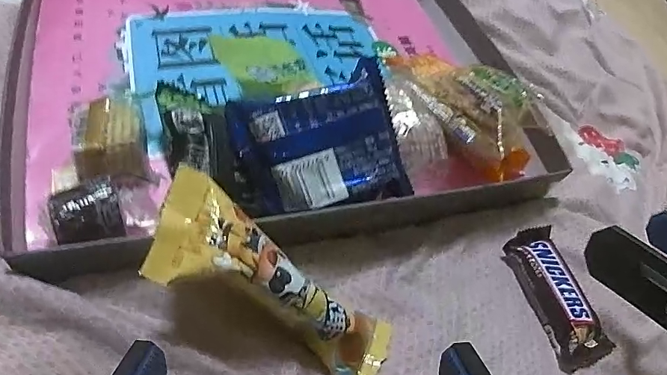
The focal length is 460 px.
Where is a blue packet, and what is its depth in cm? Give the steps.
Position in the image: (309, 149)
Edge pixels: (242, 165), (391, 125)
Span in pixels = sqrt((391 - 242)**2 + (165 - 125)**2) = 154 px
Physical span ~ 6.7 cm
Depth = focal length * physical span / span in pixels = 460 * 6.7 / 154 = 20.0 cm
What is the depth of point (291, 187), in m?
0.188
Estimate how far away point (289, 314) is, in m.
0.164
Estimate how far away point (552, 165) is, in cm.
26.4
